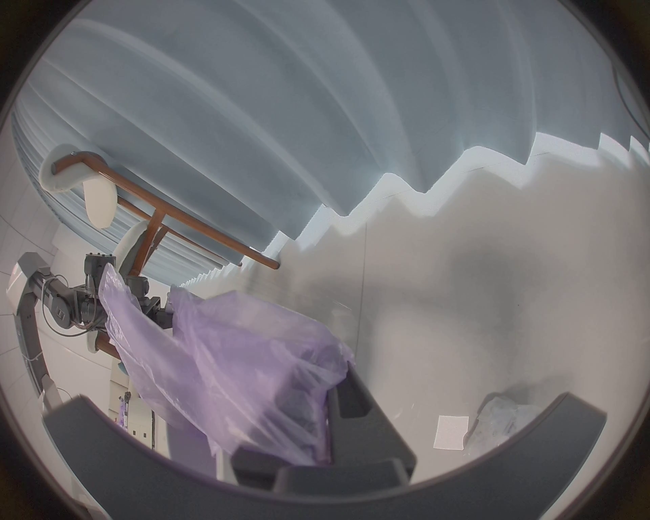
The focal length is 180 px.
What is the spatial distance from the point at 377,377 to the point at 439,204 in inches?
12.48

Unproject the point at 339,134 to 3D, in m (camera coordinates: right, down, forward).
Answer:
(0.030, -0.243, 0.295)

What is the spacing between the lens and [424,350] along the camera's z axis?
8.41 inches

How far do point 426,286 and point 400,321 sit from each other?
68 mm

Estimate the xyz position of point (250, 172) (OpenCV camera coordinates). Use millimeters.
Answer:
(-173, -205, 368)

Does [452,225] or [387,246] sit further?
[387,246]

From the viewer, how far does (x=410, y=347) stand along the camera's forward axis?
0.752 ft

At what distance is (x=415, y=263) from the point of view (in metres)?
0.274

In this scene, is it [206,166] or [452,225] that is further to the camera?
[206,166]

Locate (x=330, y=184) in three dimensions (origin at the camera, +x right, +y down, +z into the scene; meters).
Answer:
(0.013, -0.160, 0.355)

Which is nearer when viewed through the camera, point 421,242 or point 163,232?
point 421,242

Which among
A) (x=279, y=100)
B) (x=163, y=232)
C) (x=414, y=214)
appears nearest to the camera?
(x=279, y=100)

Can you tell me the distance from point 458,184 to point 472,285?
199mm

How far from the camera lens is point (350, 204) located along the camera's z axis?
399mm

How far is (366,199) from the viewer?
16.05 inches

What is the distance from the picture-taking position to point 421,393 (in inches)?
7.24

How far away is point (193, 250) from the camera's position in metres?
0.746

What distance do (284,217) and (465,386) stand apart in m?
0.507

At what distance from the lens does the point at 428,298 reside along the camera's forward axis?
24.0 cm

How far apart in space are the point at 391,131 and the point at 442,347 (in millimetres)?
339

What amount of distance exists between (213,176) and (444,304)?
51.9cm

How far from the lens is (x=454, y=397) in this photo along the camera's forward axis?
15.2 cm

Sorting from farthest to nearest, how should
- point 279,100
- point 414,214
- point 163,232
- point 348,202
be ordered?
1. point 163,232
2. point 348,202
3. point 414,214
4. point 279,100
